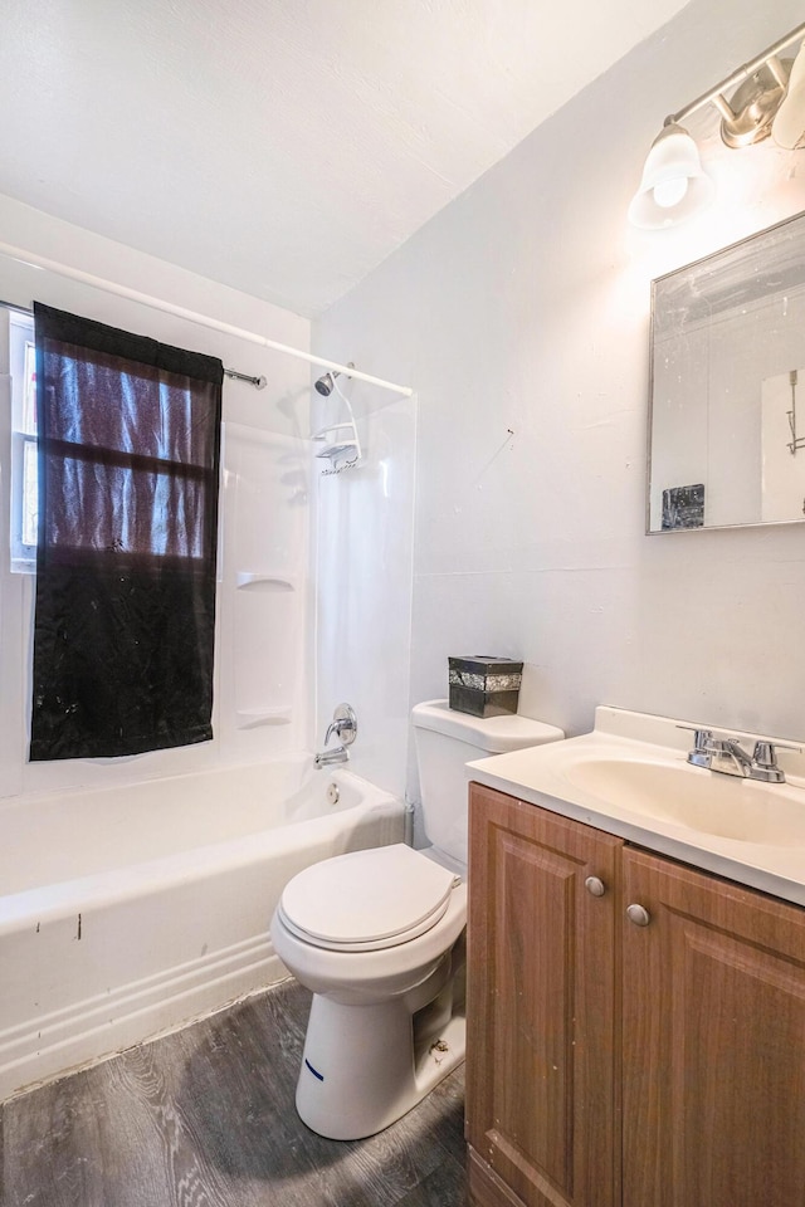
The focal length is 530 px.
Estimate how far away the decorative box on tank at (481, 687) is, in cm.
141.1
